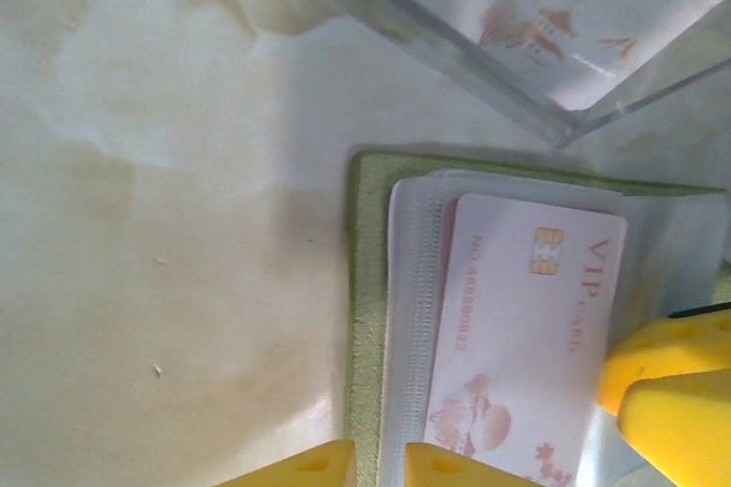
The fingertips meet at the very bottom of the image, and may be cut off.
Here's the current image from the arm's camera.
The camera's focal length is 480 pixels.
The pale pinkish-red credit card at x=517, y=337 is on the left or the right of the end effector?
Right.
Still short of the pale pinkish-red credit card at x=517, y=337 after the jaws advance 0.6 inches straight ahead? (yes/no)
Yes.
